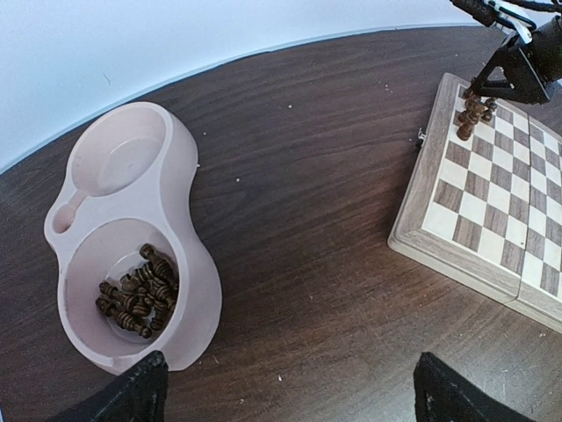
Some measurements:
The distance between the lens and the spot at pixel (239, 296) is 258 mm.
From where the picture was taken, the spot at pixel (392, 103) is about 356 mm away.
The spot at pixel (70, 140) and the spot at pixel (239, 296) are 359 mm apart.
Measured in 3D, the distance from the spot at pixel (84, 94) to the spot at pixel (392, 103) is 459 mm.
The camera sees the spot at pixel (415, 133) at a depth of 334 mm.
